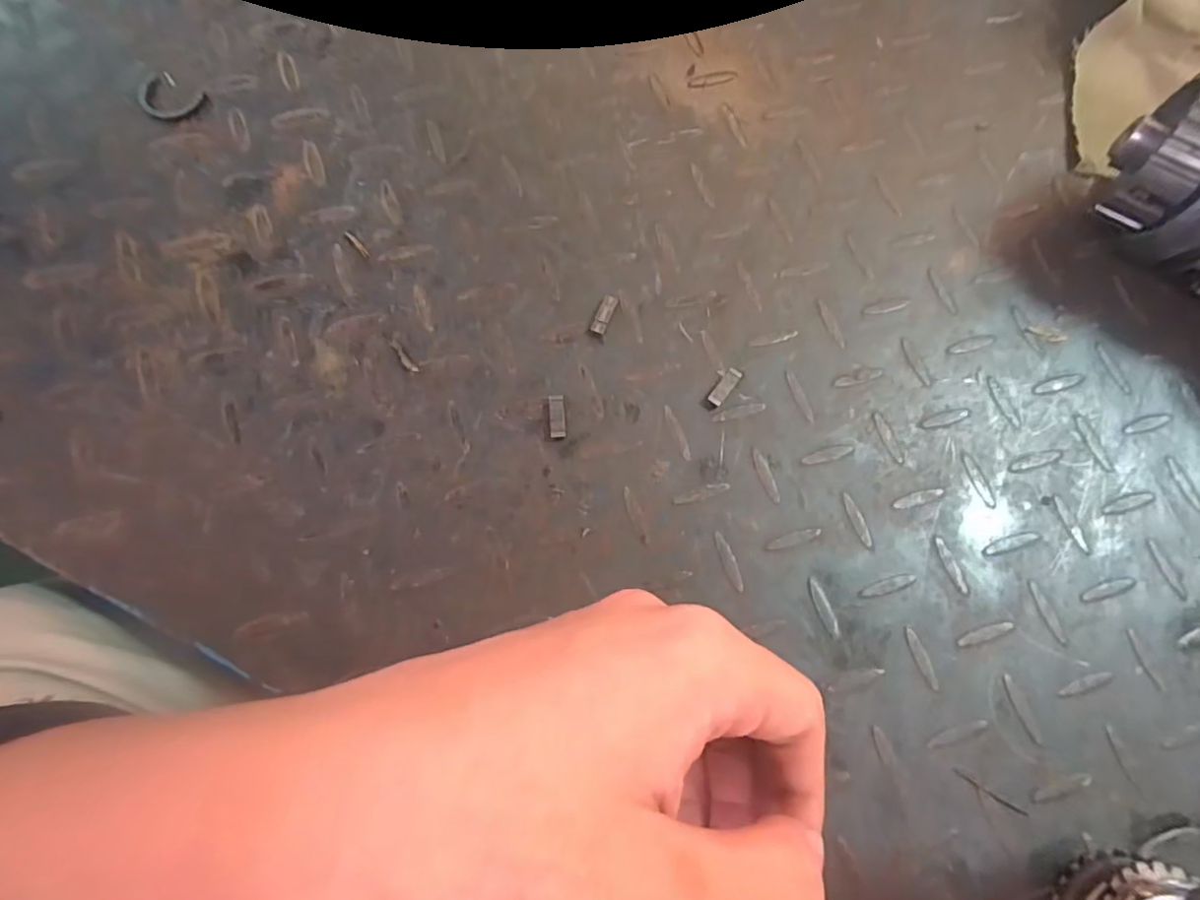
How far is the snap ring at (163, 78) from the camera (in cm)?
26.5
